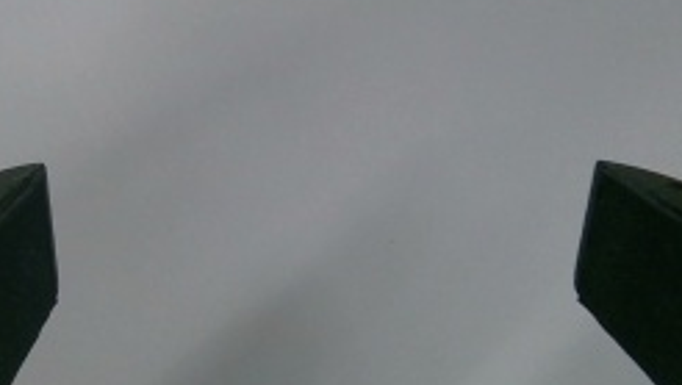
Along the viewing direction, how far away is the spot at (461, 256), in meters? 0.170 m or so.
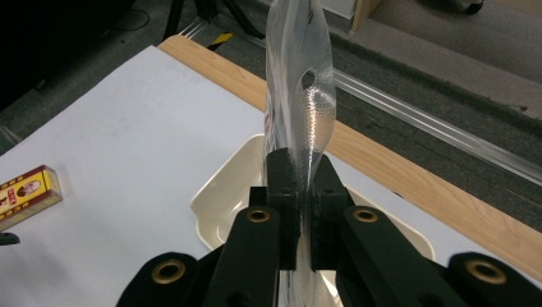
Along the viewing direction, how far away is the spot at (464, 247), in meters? 0.347 m or so.
